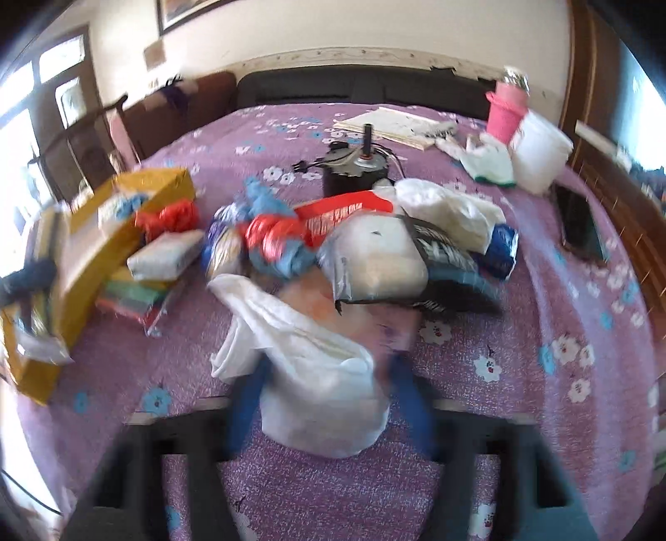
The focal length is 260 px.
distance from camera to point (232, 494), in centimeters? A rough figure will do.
10
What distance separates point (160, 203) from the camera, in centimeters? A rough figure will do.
23
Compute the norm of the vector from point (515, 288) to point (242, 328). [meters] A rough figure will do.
0.20
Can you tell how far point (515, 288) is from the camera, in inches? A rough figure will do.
7
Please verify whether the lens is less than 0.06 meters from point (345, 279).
No.
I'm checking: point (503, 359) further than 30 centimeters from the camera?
No.
